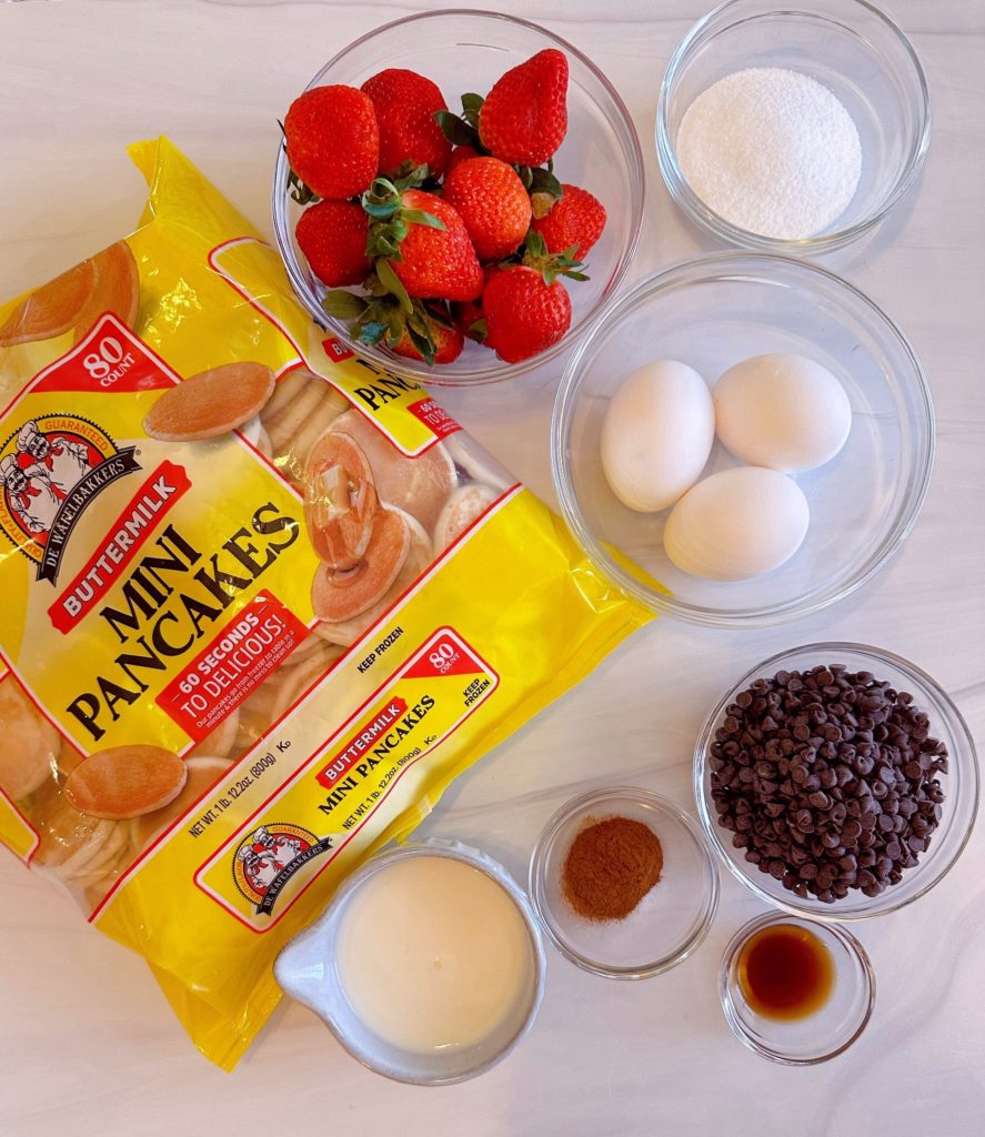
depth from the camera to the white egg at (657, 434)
approx. 44.8 cm
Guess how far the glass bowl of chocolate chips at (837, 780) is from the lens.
approx. 44.8 cm
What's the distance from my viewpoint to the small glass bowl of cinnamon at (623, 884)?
approx. 48.3 cm
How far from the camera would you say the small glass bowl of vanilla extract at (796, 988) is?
approx. 49.8 cm
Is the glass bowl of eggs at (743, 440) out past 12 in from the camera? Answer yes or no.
yes
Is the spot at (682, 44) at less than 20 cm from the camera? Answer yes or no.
no
